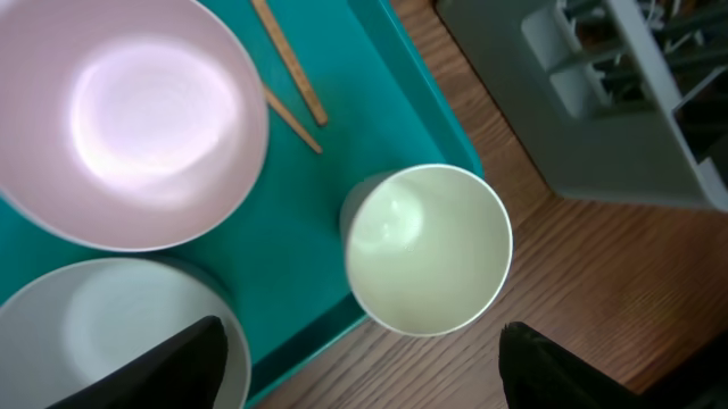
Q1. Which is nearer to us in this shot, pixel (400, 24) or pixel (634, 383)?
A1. pixel (400, 24)

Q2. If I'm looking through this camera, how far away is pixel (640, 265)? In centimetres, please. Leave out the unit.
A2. 29

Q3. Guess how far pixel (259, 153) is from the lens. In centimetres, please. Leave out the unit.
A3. 18

